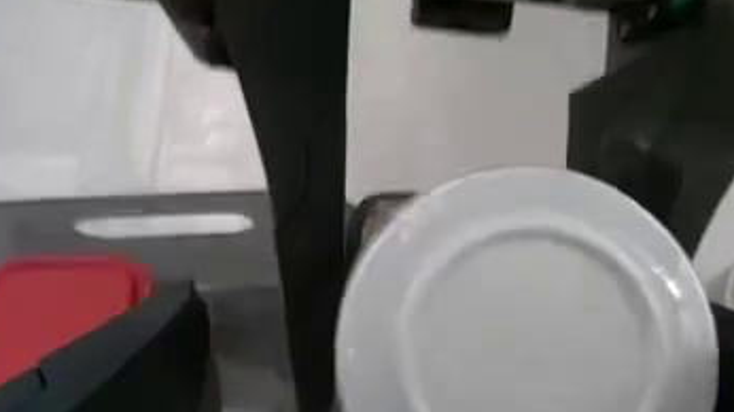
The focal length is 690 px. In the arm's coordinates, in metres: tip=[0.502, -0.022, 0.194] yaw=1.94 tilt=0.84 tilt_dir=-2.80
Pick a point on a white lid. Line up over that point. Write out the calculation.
White lid: pixel (527, 349)
Going straight down, the gripper lands at: (415, 316)
Error right in the picture ≈ 0.007 m
Error up in the picture ≈ -0.015 m
Picture right, in the arm's axes = (cos(yaw), sin(yaw)) = (cos(1.94), sin(1.94)) = (-0.361, 0.933)
Picture up, in the arm's axes = (-sin(yaw), cos(yaw)) = (-0.933, -0.361)
Move = error right · picture right + error up · picture up = 0.007 · (-0.361, 0.933) + (-0.015) · (-0.933, -0.361) = (0.011, 0.012) m
Target = tip + move = (0.502, -0.022) + (0.011, 0.012) = (0.513, -0.010) m
Distance to move = √(0.011² + 0.012²) = 0.016 m
Lined up to begin with (within 0.02 m)? 0.016 < 0.02, so yes
